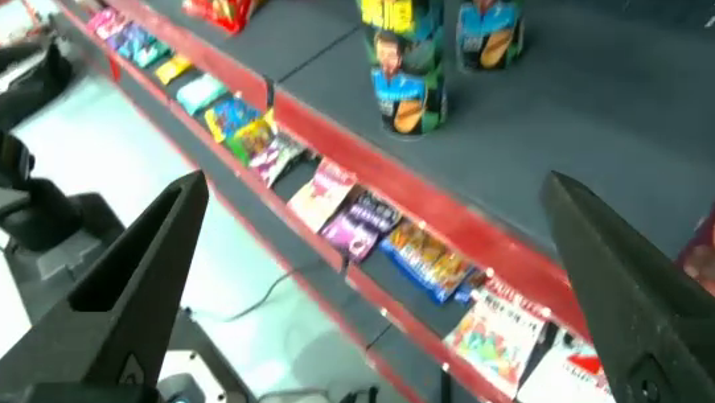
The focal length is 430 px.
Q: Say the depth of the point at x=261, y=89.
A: around 53.0cm
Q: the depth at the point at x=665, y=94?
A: around 38.5cm
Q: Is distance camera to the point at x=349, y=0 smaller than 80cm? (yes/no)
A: yes
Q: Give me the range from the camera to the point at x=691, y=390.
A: around 6.9cm
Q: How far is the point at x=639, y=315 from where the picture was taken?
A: around 8.2cm
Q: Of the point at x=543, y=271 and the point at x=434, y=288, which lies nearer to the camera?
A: the point at x=543, y=271
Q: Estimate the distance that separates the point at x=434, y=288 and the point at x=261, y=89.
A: around 42.8cm
